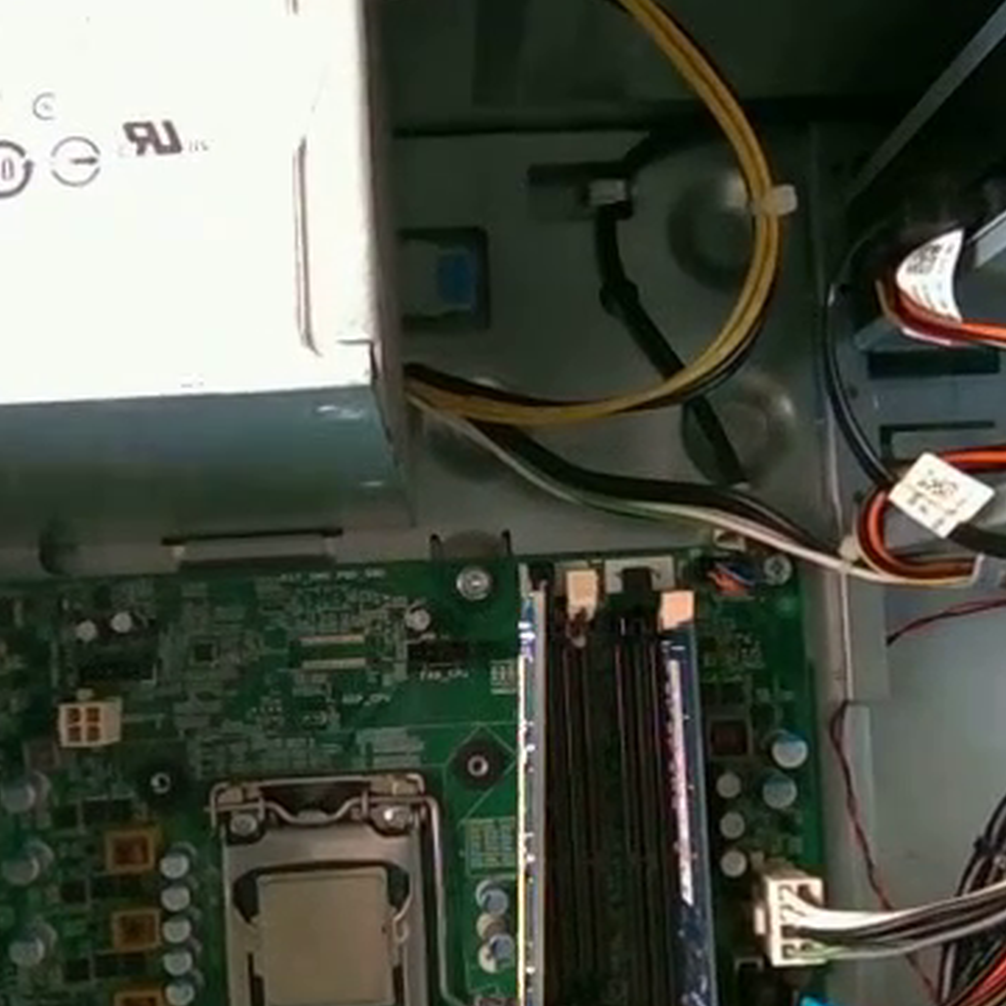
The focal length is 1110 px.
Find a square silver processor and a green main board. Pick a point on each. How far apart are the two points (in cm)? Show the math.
Square silver processor: pixel (333, 929), depth ≈ 25.6 cm
Green main board: pixel (243, 672), depth ≈ 26.4 cm
Gap across the image ≈ 6.3 cm
Depth gap = 26.4 - 25.6 = 0.8 cm
Total distance = sqrt(gap across the image^2 + depth gap^2) = sqrt(6.3^2 + 0.8^2) = 6.4 cm
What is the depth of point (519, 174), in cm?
28.1
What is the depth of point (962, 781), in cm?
28.2
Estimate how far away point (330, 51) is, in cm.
12.4
